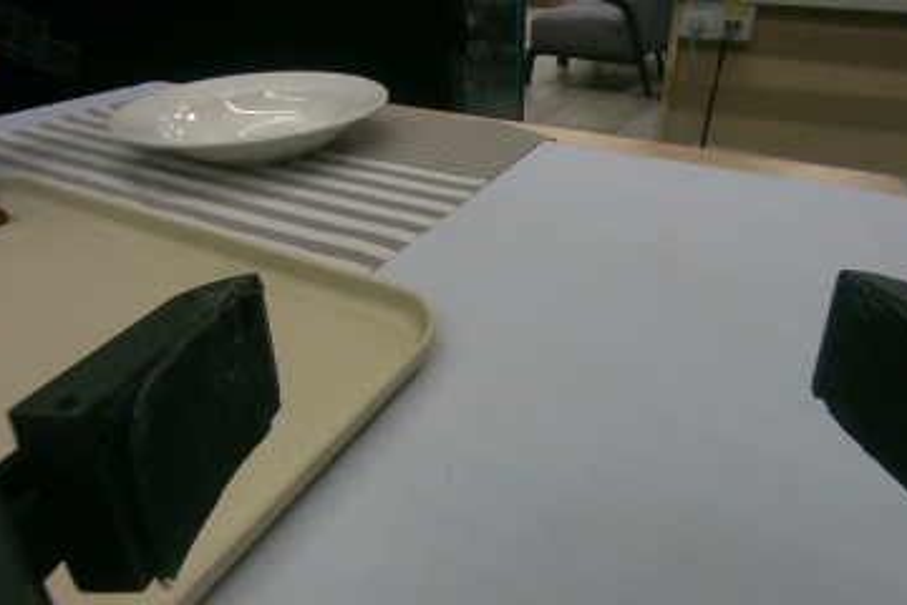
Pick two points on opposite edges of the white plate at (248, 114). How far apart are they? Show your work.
True size ≈ 19.9 cm
Opposite edges: (109, 133), (385, 105)
Size in pixels = √((385 − 109)² + (133 − 105)²) = 277 px
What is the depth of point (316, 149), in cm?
45.5
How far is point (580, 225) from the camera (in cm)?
34.3
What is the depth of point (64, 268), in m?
0.297
